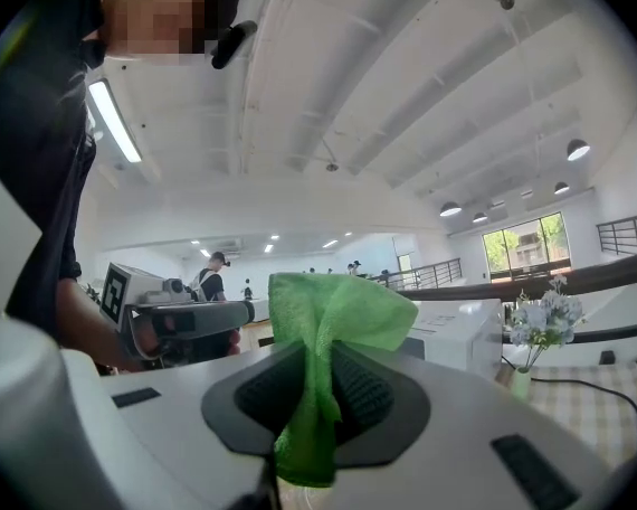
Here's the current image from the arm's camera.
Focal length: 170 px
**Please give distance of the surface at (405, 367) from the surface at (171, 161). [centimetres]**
353.5 cm

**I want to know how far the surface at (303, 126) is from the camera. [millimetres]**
2318 mm

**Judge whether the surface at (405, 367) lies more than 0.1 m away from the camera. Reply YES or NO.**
NO

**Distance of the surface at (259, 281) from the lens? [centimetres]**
473.4 cm

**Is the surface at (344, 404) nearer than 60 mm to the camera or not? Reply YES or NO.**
NO

